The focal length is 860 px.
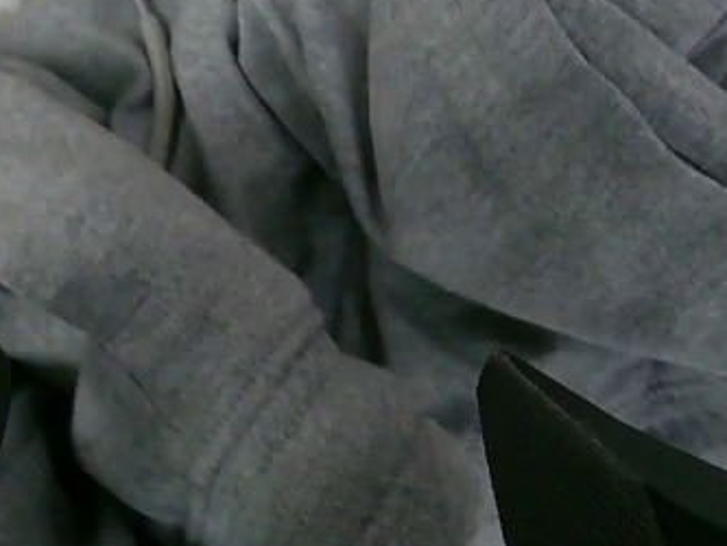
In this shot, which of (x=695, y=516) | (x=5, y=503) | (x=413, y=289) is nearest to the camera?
(x=695, y=516)

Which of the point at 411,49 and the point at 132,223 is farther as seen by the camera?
the point at 411,49

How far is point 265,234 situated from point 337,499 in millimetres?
85

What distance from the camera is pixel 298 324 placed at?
0.509ft

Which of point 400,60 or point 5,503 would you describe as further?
point 400,60

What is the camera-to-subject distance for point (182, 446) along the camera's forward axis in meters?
0.144

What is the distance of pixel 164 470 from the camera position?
14.4 centimetres

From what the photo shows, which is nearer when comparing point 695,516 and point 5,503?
point 695,516

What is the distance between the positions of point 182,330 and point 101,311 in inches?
0.56

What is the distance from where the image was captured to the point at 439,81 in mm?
177

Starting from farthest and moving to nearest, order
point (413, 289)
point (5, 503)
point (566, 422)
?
point (413, 289) > point (5, 503) > point (566, 422)

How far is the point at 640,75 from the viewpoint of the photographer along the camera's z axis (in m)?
0.174

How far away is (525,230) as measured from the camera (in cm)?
17.8

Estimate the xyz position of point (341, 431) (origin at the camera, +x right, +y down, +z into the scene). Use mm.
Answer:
(-4, 27, 148)

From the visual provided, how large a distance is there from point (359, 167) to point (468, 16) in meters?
0.040

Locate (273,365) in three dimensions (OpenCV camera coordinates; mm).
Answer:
(-16, 16, 150)

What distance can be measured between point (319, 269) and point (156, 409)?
0.264ft

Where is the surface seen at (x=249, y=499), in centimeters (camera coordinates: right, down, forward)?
(-1.9, 3.8, 14.3)

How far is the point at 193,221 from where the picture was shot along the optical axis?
0.508 ft

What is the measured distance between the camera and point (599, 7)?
0.574 feet

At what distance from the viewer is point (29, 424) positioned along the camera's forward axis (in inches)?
5.94

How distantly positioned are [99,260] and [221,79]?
0.247 feet

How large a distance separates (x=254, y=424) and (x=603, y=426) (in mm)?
60
